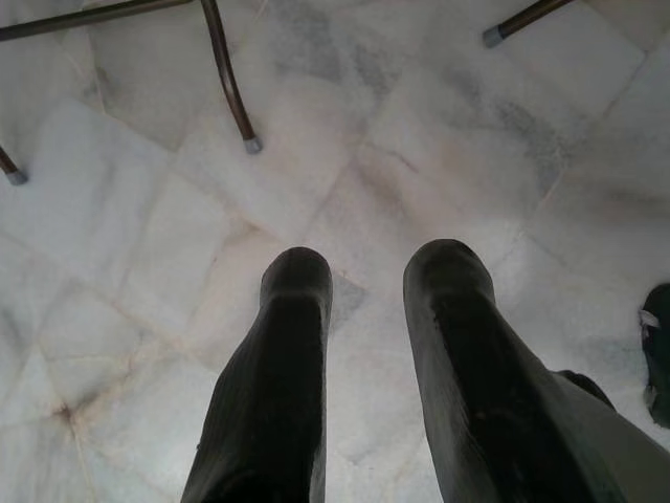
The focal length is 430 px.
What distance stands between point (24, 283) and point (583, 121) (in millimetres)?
935

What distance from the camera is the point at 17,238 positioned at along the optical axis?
762 mm

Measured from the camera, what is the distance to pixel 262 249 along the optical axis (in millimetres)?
668

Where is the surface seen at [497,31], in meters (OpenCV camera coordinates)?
(0.219, -0.302, 0.594)

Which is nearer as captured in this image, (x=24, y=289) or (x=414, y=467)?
(x=414, y=467)

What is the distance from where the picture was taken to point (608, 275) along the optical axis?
1.904 feet

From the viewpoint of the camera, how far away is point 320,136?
658 mm

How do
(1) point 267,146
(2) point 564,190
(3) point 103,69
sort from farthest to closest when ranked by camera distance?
(3) point 103,69
(1) point 267,146
(2) point 564,190

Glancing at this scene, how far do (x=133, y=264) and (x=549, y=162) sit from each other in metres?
0.658

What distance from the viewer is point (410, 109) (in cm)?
63.5

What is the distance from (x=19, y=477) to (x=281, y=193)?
67.9 centimetres

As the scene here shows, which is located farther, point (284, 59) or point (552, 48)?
point (284, 59)

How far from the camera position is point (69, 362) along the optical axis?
73.6cm

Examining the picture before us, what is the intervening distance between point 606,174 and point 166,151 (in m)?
0.660

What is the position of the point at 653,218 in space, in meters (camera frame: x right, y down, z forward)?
(0.419, -0.043, 0.572)

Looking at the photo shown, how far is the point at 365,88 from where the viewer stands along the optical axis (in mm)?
648

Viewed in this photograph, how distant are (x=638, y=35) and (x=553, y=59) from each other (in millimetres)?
109

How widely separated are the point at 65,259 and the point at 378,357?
0.558 metres

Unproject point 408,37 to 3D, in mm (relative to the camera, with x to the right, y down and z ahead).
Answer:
(104, -317, 640)

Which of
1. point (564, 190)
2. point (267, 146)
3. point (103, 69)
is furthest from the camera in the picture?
point (103, 69)

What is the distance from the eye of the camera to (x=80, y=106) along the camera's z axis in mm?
754

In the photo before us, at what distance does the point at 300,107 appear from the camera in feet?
2.182

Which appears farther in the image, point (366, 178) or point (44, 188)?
point (44, 188)
